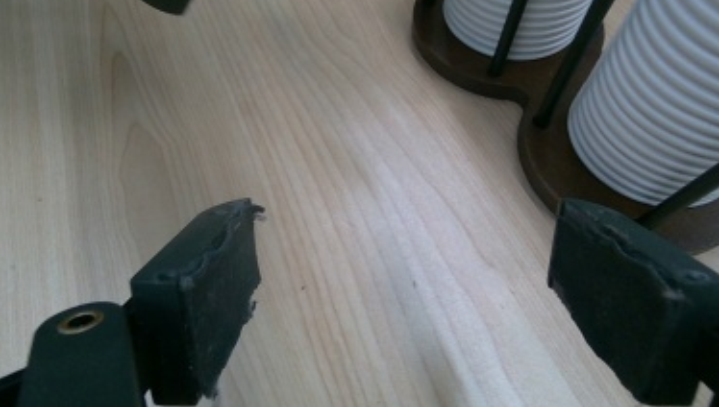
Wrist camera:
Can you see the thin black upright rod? Yes
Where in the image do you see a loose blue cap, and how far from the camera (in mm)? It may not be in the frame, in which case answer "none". none
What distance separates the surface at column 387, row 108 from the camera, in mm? Roughly 222 millimeters
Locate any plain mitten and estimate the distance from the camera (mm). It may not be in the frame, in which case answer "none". none
